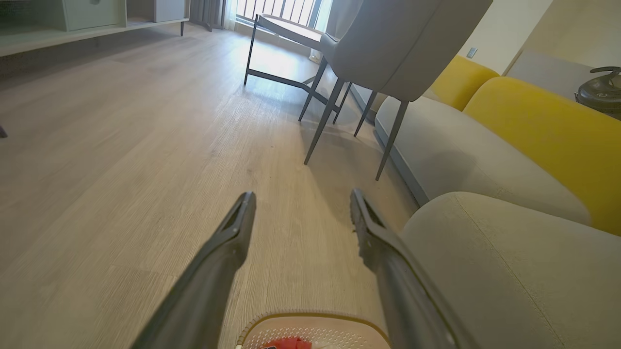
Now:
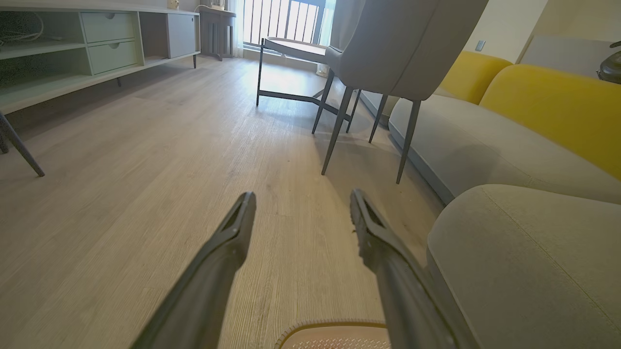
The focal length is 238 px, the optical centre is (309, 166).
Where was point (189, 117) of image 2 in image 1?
[172, 88]
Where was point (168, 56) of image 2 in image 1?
[153, 19]
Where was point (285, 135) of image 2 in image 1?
[271, 119]
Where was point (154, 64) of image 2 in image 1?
[137, 26]
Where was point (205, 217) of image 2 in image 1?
[180, 197]
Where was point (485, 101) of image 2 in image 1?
[468, 109]
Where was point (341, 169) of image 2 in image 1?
[324, 161]
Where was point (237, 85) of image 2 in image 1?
[226, 60]
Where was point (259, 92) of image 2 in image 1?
[248, 70]
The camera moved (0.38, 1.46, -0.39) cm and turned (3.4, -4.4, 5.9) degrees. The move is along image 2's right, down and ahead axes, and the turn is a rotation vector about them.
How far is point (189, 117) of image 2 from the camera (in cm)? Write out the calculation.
Match in image 1: (172, 88)
Lens distortion: small
Without the rotation = (172, 88) rotated by (-3.4, 4.4, -5.9) degrees = (191, 119)
Parallax in x = 191 − 189 = 2 px, too small to triangulate
Depth by eye ≈ 142.0 cm
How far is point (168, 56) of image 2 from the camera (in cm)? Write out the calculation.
Match in image 1: (153, 19)
Lens distortion: small
Without the rotation = (153, 19) rotated by (-3.4, 4.4, -5.9) degrees = (170, 58)
Parallax in x = 170 − 168 = 2 px, too small to triangulate
Depth by eye ≈ 187.1 cm
